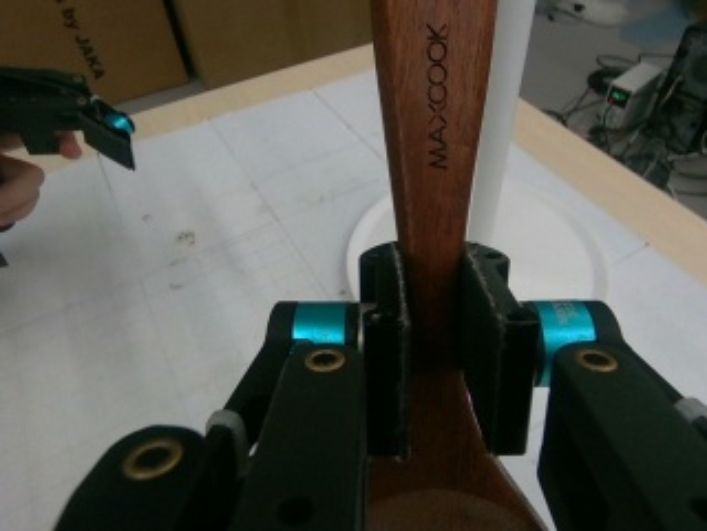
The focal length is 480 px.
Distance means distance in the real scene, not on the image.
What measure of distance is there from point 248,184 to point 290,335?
1.377 ft

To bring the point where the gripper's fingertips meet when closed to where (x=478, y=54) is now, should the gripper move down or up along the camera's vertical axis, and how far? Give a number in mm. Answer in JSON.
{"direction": "up", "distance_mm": 41}

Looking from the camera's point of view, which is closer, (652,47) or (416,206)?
(416,206)

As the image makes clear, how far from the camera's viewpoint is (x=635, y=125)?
1.520 metres

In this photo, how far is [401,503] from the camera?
0.291 ft

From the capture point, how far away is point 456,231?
8.4 centimetres

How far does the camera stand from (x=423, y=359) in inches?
3.53

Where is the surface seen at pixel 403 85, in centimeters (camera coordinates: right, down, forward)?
(0.8, -2.9, 7.8)

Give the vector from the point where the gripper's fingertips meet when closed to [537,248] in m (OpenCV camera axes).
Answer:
(0.135, -0.020, 0.272)

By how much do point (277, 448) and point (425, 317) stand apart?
0.142 ft

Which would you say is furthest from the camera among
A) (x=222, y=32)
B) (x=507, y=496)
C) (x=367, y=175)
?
(x=222, y=32)

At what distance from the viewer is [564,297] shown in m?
0.350

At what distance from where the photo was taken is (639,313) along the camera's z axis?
0.348 m

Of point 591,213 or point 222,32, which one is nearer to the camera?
point 591,213

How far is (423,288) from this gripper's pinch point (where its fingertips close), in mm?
25

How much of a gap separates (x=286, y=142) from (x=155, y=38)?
5.257 feet

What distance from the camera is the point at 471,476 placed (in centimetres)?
8.9

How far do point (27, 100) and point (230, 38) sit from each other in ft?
5.553

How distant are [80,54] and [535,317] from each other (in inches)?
80.69

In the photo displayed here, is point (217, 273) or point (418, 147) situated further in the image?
point (217, 273)

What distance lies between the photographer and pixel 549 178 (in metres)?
0.457

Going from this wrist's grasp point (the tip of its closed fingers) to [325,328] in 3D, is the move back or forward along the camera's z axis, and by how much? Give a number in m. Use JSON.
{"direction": "back", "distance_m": 0.035}

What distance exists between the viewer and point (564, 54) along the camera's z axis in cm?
193.4

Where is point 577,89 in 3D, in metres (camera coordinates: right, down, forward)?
(0.847, -0.663, 1.760)

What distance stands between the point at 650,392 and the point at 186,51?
2.165m

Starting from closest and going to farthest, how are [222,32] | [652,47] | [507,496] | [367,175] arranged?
[507,496] < [367,175] < [222,32] < [652,47]

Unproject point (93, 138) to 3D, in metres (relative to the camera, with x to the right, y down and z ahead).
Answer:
(-0.164, -0.080, 0.312)
